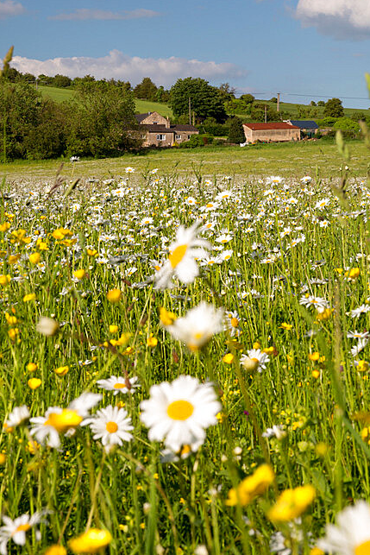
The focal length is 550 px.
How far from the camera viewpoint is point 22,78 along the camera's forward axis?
51.2m

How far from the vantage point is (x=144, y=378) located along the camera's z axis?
2.02 meters

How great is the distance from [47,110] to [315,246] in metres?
41.3

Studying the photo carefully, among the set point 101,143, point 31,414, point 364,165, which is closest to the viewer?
point 31,414

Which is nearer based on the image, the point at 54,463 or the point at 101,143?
the point at 54,463

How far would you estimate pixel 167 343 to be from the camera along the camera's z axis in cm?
288

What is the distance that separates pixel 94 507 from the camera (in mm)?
1063

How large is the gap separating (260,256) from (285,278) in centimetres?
61

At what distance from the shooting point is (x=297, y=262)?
14.0 ft

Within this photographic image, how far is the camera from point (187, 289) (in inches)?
133

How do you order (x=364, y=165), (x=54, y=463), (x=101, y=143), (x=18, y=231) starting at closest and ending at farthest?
(x=54, y=463)
(x=364, y=165)
(x=18, y=231)
(x=101, y=143)

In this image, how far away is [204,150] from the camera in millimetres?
39411

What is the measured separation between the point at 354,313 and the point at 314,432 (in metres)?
1.00

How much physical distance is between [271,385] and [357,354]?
427mm

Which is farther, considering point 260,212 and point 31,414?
point 260,212

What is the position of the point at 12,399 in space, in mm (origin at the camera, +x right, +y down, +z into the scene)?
(-541, 380, 1745)

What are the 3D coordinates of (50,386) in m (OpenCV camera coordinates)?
(-0.53, 0.43, 2.19)

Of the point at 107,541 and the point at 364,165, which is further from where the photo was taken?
the point at 364,165

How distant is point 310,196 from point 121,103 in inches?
1660

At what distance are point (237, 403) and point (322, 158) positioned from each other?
925 inches

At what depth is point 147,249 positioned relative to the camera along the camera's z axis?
14.1ft

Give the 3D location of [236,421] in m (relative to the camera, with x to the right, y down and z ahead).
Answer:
(0.20, 0.55, 2.12)

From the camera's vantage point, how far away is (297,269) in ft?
13.2
